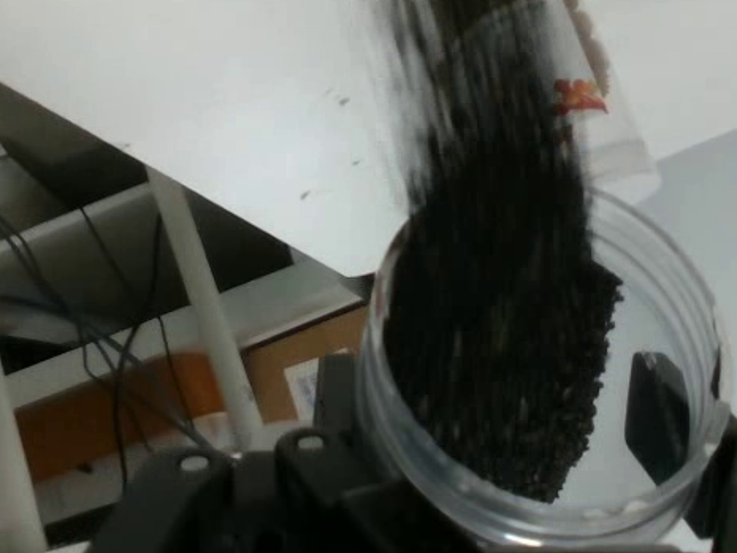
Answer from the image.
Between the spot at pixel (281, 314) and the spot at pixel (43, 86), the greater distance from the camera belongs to the spot at pixel (281, 314).
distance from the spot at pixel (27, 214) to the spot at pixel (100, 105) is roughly four feet
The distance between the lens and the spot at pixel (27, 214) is five feet.
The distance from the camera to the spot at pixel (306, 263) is four feet.
